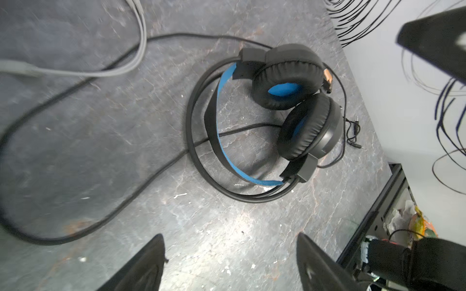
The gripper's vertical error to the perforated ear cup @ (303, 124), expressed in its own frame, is 1.5 cm up.
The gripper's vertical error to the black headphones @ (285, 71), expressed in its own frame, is 7.7 cm up.
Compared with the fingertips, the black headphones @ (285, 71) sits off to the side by 7.0 cm to the right.
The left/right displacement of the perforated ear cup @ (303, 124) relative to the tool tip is 10.0 cm to the right.
